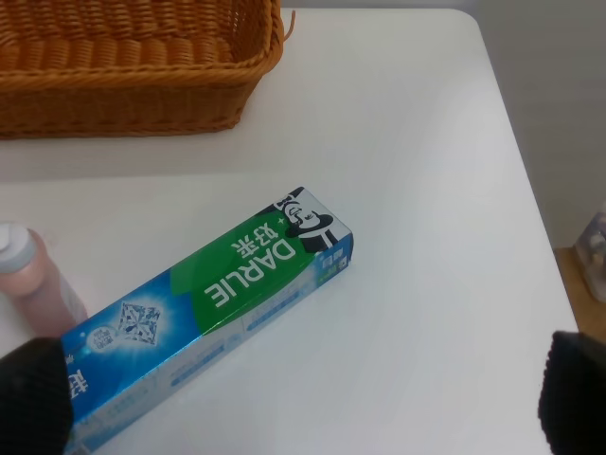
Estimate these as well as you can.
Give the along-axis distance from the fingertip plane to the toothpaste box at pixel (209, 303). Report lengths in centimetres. 23.5
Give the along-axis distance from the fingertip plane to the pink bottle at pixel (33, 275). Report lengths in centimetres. 20.3
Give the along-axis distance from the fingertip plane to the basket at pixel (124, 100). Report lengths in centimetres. 38.4
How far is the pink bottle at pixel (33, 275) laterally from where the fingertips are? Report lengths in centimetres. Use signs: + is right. -15.2
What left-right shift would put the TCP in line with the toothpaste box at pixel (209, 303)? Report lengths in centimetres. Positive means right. -5.8
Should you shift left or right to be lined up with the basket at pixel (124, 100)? left
